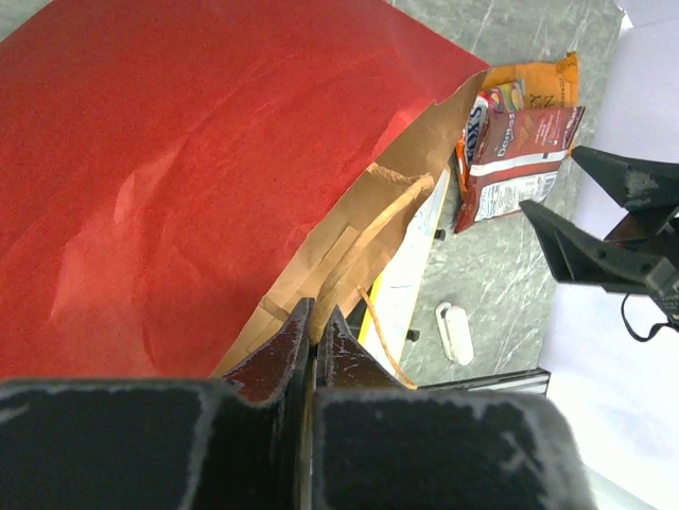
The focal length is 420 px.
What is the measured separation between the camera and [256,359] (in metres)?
0.091

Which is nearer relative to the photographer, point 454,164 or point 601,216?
point 454,164

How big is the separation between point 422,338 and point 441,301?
6.5 centimetres

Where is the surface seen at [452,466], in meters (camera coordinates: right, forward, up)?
(0.008, 0.030, -0.015)

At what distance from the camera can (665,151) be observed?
73.9 cm

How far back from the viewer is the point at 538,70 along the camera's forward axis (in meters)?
0.631

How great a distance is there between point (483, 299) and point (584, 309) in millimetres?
288

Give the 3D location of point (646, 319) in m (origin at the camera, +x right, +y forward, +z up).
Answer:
(0.559, 0.744, -0.111)

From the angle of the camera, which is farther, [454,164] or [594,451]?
[594,451]

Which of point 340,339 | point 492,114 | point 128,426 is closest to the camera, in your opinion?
point 128,426

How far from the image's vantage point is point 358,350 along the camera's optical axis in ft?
0.316

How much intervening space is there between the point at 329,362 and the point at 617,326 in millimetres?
885

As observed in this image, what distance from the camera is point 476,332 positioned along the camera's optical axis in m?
0.712

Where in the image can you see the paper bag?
(191, 159)

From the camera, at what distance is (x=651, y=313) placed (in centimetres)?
73.7

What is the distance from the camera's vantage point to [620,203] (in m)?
0.367

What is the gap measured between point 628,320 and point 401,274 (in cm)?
57.2

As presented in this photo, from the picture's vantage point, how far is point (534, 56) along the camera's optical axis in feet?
2.125
